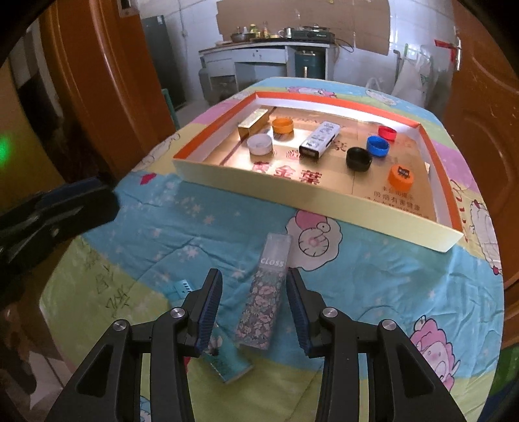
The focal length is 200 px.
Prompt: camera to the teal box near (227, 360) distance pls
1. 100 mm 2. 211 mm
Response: 1.

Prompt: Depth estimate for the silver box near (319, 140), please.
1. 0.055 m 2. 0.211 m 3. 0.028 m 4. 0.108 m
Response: 2.

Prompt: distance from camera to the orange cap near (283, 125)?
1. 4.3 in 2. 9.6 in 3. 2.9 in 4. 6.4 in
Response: 2.

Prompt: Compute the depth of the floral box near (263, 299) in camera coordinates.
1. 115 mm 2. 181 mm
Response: 1.

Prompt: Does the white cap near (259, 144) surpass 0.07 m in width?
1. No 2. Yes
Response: 1.

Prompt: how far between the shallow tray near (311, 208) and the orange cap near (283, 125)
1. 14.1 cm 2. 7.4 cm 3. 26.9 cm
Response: 1.

